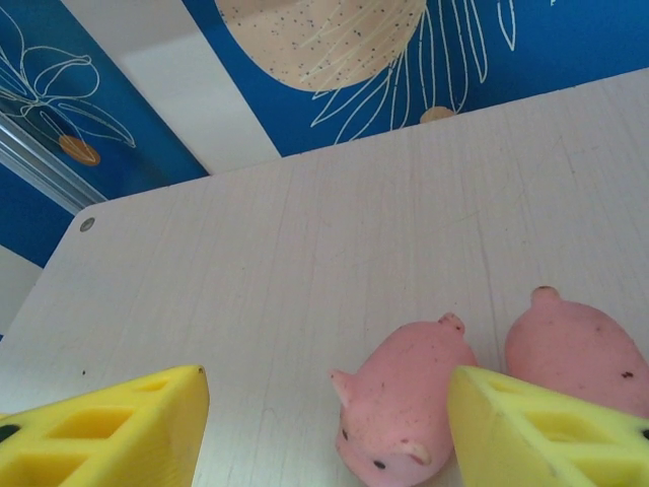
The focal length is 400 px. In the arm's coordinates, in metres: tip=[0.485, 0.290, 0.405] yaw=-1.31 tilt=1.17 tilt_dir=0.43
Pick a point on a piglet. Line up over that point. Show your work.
Piglet: at (392, 440)
Spot straight below the gripper: (346, 401)
Gap right in the image ≈ 0.011 m
Gap up in the image ≈ -0.009 m
Image right, in the arm's axes = (cos(yaw), sin(yaw)) = (cos(-1.31), sin(-1.31)) = (0.258, -0.966)
Image up, in the arm's axes = (-sin(yaw), cos(yaw)) = (0.966, 0.258)
Move = gap right · image right + gap up · image up = 0.011 · (0.258, -0.966) + (-0.009) · (0.966, 0.258) = (-0.006, -0.013) m
Goal = tip + move = (0.485, 0.290) + (-0.006, -0.013) = (0.479, 0.277) m
Length of the move = √((-0.006)² + (-0.013)²) = 0.014 m
Already lined up (within 0.02 m)? 0.014 < 0.02, so yes
